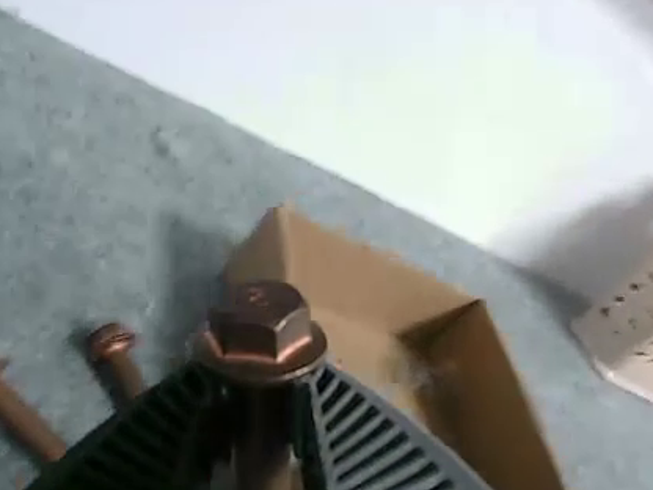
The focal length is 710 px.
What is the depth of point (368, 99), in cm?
53.2
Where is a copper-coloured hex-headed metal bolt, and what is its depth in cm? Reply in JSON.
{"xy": [109, 344], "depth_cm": 28.5}
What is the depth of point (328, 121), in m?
0.540
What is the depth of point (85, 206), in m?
0.359
